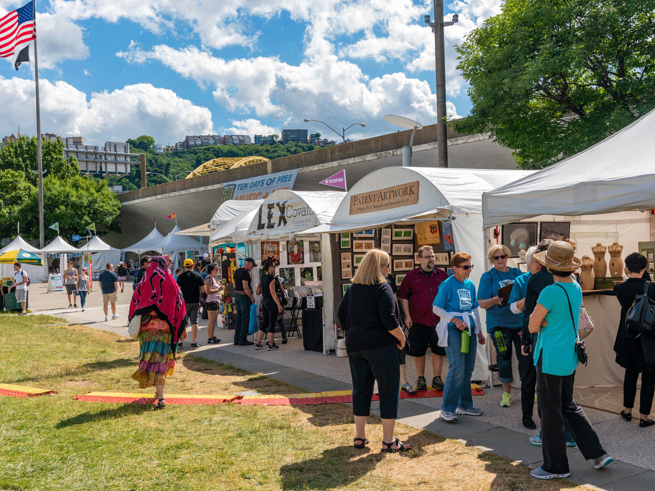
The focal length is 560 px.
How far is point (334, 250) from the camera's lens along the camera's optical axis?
10031 mm

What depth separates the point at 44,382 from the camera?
8.35m

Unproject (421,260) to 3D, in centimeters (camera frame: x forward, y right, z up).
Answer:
(684, 114, -18)

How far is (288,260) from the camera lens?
13042 mm

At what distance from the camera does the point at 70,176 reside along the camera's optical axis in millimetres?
53577

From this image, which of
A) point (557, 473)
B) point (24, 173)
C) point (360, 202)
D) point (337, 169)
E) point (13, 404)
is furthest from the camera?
point (24, 173)

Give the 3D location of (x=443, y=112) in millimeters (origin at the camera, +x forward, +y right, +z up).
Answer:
(13261, 2725, 3124)

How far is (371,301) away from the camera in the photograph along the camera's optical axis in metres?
4.79

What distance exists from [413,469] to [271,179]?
25069 millimetres

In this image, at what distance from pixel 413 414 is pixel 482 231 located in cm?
257

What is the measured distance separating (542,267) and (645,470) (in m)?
1.80

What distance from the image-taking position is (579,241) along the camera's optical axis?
8.17 metres

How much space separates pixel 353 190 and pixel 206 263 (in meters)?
11.2

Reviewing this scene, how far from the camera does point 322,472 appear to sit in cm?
452

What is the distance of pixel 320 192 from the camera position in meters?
11.9

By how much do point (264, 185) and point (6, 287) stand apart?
13.3m

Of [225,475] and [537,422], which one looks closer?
[225,475]

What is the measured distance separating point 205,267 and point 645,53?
13.1 meters

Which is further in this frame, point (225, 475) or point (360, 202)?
point (360, 202)

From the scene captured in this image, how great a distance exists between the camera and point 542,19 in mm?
10822

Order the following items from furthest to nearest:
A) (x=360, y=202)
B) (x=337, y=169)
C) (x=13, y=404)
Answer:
(x=337, y=169), (x=360, y=202), (x=13, y=404)

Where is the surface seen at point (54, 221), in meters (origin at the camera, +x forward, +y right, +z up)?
(47.64, -23.52, 2.08)

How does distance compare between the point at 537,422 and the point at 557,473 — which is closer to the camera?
the point at 557,473
